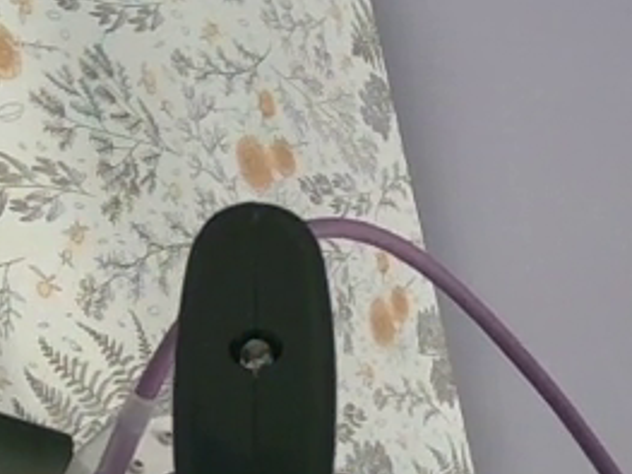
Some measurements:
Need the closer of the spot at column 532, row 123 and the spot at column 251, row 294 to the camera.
the spot at column 251, row 294
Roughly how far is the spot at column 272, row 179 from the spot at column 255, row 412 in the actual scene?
roughly 64.3 cm
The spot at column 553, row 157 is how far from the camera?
roughly 89.4 cm
